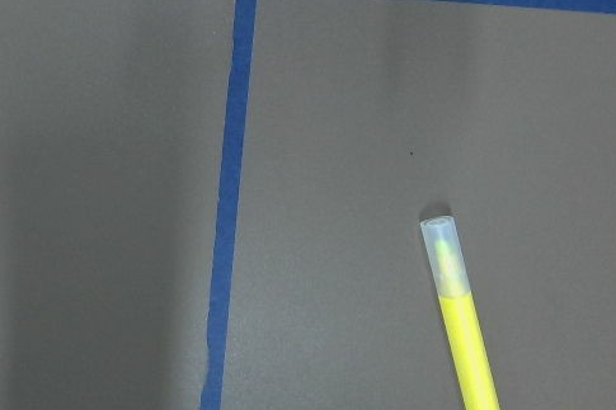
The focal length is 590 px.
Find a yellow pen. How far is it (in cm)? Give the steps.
Pixel: (475, 381)
Edge pixels: (445, 330), (478, 322)
Apparent size = √((478 - 445)² + (330 - 322)²) = 34 px
Real size ≈ 1.6 cm
Distance from the camera = focal length · real size / apparent size = 590 · 1.6 / 34 = 27.8 cm
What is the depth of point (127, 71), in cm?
29.1
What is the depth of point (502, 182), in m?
0.285
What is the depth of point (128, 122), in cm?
29.2
